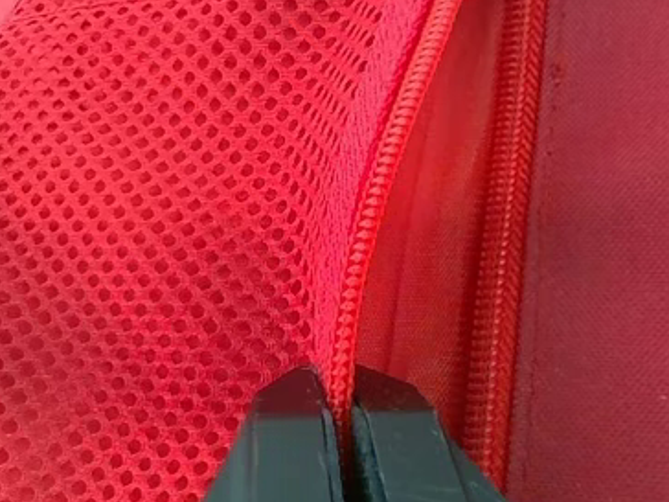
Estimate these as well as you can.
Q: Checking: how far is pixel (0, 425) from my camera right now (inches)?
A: Looks like 4.4 in.
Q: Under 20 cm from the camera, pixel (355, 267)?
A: yes
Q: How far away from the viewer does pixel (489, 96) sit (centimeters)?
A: 12.1 cm from the camera.
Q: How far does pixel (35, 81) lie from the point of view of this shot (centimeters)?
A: The depth is 14.3 cm.
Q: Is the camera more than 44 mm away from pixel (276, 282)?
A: yes
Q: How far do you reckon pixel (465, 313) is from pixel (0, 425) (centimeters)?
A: I get 7.6 cm.
